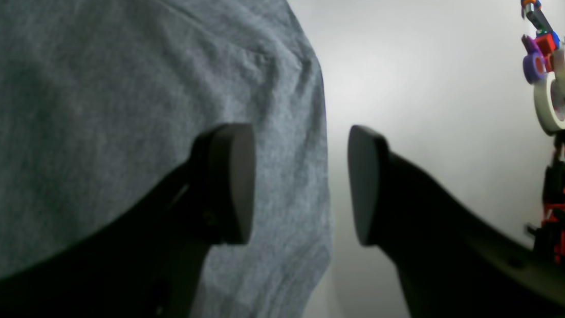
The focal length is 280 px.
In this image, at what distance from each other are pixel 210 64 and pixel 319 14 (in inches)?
4.96

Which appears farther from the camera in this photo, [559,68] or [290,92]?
[559,68]

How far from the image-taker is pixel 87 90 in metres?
0.169

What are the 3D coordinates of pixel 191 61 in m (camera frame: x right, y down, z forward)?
(-0.063, -0.068, 0.201)

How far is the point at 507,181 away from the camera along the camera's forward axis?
42.3cm

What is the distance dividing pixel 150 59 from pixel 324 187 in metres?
0.163

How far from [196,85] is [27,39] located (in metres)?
0.088

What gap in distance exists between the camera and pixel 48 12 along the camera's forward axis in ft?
0.539

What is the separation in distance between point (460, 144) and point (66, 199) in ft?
1.378

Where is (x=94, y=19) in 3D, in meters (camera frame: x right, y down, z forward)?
(-0.111, -0.082, 0.175)

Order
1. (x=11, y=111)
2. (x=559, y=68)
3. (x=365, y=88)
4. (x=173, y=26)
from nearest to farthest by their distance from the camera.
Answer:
(x=11, y=111)
(x=173, y=26)
(x=365, y=88)
(x=559, y=68)

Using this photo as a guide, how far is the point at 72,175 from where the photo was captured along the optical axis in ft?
0.527

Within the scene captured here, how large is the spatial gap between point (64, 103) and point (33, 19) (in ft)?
0.154

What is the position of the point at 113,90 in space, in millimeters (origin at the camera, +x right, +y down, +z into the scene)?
(-100, -41, 175)

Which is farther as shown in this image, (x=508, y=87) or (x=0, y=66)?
(x=508, y=87)

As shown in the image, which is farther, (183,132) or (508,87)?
(508,87)

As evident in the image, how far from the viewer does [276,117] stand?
230mm

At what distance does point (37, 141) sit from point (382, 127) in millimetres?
275

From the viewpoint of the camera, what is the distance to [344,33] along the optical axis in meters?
0.282

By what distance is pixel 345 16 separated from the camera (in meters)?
0.285

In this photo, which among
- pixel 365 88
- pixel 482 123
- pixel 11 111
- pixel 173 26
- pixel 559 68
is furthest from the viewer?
pixel 559 68

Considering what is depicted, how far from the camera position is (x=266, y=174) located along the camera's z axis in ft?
0.723

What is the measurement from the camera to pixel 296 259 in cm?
22.6
